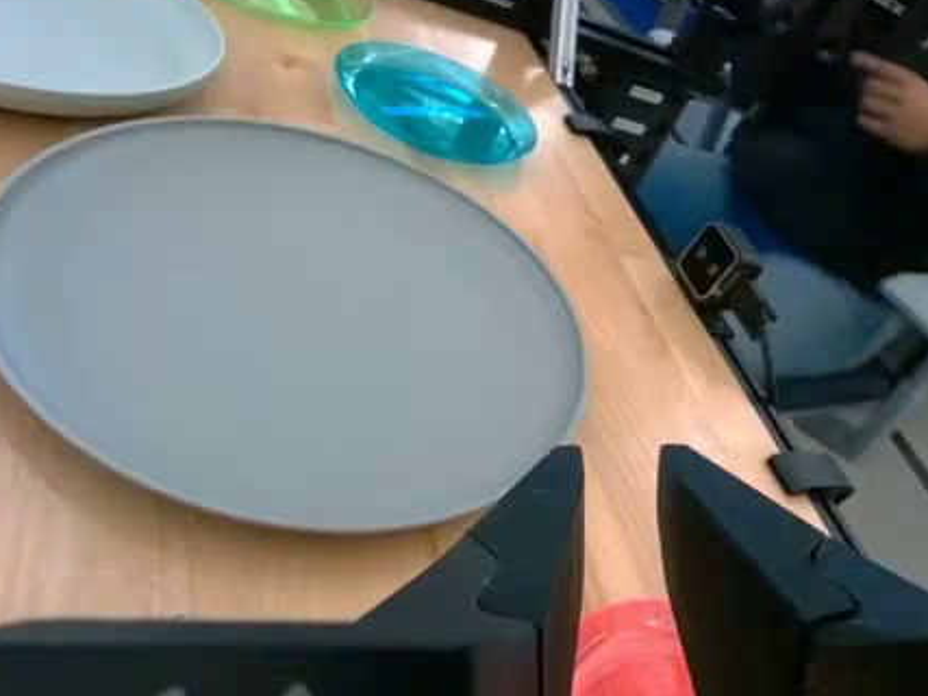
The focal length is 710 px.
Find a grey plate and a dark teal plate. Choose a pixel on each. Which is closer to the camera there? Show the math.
Grey plate: at (268, 316), depth ≈ 31.5 cm
Dark teal plate: at (431, 101), depth ≈ 53.2 cm
Compare the depths: 31.5 < 53.2
Answer: grey plate
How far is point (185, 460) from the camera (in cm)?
24.6
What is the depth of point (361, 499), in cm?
27.0
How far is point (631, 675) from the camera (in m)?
0.278
